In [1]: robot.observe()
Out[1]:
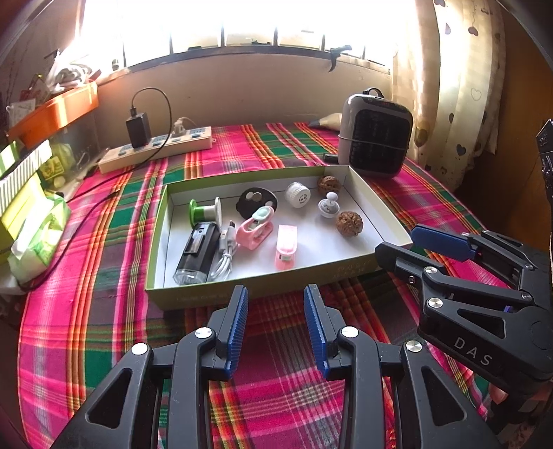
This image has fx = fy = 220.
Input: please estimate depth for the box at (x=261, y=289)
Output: about 16 centimetres
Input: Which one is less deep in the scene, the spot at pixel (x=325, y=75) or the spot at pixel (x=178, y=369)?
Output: the spot at pixel (x=178, y=369)
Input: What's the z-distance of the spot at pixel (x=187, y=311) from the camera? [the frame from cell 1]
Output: about 16 centimetres
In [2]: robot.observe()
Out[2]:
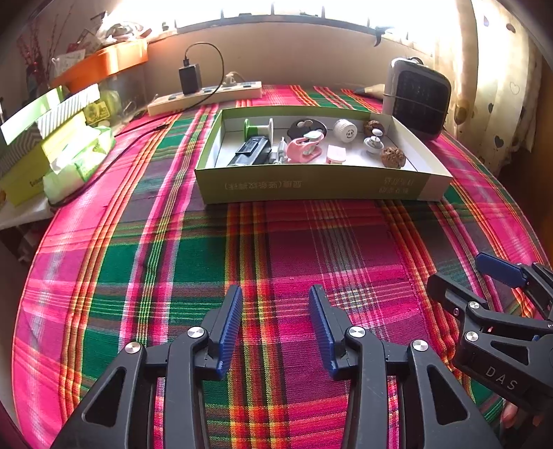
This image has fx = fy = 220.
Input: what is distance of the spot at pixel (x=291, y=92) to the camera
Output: about 43 centimetres
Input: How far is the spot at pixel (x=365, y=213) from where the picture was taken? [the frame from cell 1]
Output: about 26 centimetres
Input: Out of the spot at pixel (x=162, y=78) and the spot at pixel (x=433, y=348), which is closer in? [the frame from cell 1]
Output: the spot at pixel (x=433, y=348)
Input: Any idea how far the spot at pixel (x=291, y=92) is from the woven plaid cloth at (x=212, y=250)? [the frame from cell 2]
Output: about 43 centimetres
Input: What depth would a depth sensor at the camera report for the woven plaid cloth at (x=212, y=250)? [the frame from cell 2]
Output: about 15 centimetres
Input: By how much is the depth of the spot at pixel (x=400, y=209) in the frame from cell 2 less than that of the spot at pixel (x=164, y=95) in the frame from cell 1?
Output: 27 centimetres
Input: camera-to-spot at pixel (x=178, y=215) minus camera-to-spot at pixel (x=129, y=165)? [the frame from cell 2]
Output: about -6 centimetres
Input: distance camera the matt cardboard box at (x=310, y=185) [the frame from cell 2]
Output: about 17 centimetres
